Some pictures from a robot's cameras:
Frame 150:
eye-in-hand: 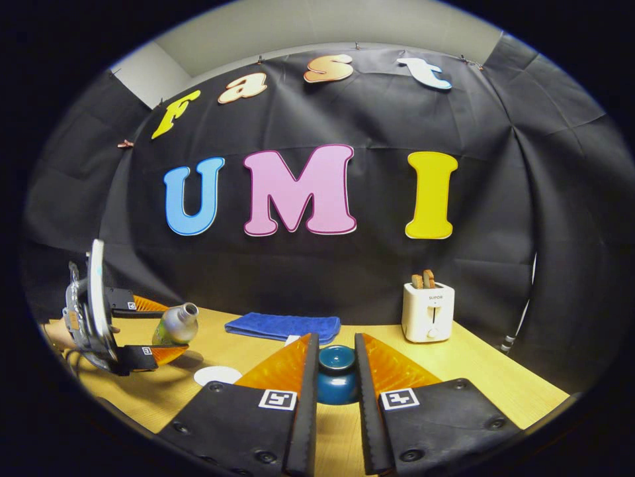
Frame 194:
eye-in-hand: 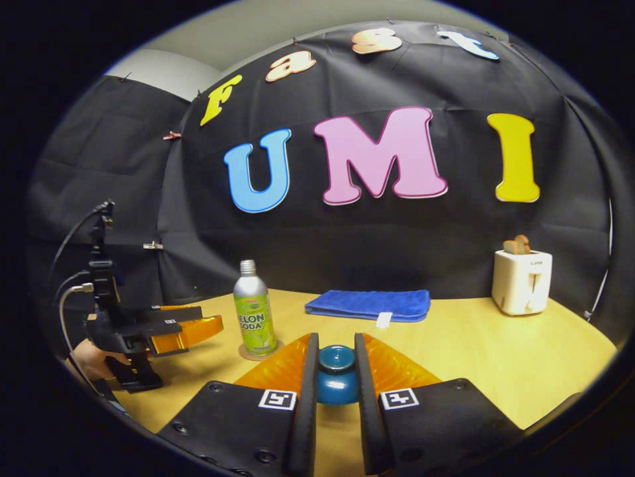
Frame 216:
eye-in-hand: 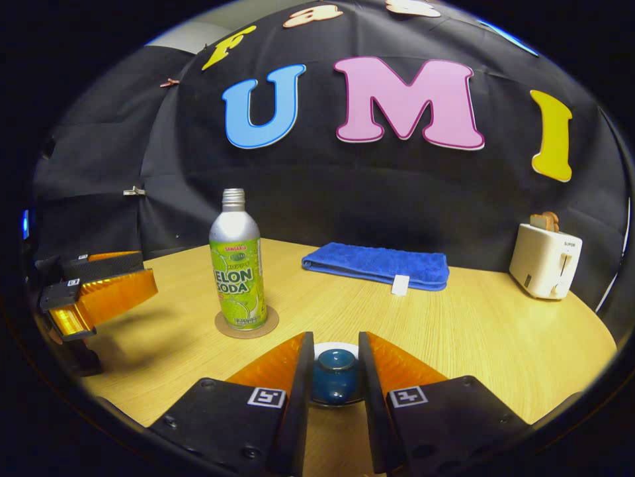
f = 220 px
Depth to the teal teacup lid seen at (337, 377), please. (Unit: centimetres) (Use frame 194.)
9.4 centimetres

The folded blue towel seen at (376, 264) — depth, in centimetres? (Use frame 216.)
44.2 centimetres

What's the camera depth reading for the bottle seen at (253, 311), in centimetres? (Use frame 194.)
29.1 centimetres

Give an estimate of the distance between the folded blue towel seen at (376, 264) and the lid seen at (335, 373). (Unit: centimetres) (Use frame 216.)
36.0 centimetres

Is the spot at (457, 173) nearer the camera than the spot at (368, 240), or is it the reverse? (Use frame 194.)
the spot at (457, 173)

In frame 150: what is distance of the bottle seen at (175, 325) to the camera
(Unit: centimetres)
23.3 centimetres

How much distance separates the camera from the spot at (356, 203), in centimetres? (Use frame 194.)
58.5 centimetres

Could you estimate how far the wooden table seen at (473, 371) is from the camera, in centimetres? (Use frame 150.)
22.0 centimetres

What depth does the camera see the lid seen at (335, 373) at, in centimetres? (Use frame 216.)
10.3 centimetres

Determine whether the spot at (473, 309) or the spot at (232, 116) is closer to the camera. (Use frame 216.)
the spot at (473, 309)

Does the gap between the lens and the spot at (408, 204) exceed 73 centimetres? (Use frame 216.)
no

